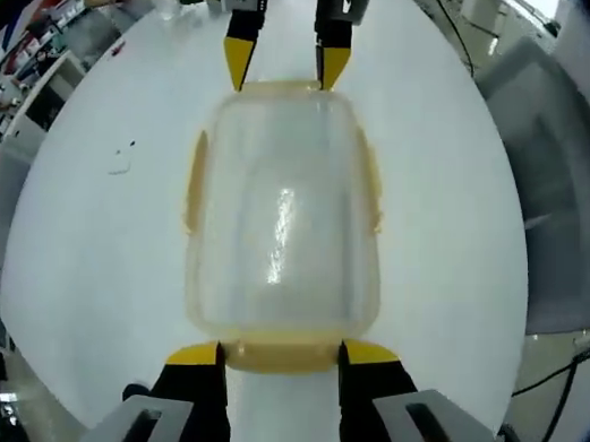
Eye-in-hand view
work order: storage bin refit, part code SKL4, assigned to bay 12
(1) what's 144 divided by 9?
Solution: 16
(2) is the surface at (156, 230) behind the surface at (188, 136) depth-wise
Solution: Nope
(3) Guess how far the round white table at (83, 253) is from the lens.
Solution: About 260 mm
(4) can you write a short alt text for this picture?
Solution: a see-through container with yellowish edges sits on a white tabletop between gripper fingers.
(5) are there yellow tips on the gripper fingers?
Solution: yes, there are
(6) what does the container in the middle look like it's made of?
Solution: it looks like it's made of translucent plastic.
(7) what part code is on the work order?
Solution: the part code is SKL4.
